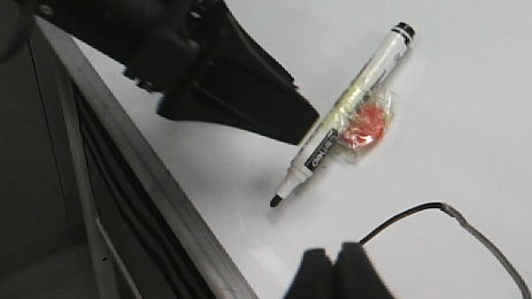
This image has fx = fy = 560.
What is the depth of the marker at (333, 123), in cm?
34.4
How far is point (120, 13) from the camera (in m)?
0.24
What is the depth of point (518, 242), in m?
0.29
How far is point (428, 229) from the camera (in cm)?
31.2
